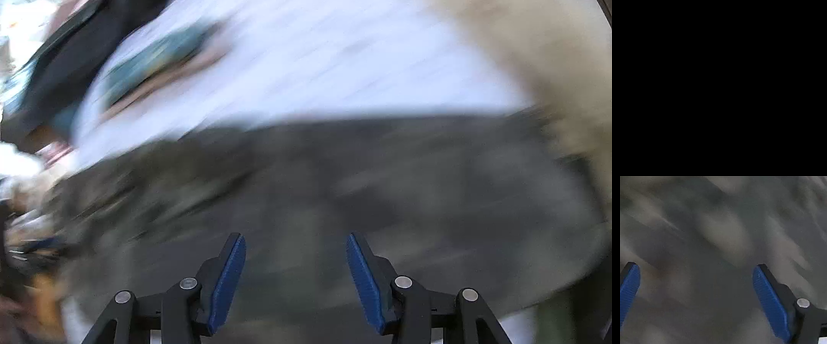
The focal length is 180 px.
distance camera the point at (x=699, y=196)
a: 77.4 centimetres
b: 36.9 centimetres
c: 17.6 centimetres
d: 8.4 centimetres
c
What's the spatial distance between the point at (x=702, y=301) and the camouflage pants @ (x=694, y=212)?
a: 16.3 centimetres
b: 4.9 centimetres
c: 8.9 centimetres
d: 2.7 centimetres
c
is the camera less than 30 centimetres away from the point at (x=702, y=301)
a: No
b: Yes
b
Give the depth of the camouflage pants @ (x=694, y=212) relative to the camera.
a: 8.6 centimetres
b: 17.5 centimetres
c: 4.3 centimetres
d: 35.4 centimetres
b
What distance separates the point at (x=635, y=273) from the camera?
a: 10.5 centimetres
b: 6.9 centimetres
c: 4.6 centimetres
a
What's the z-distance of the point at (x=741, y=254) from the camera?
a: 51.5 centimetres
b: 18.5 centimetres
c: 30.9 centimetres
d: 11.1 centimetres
b
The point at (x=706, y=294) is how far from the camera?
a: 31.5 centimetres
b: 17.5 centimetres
b
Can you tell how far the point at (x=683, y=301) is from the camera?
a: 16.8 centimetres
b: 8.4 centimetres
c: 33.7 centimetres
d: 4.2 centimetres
a
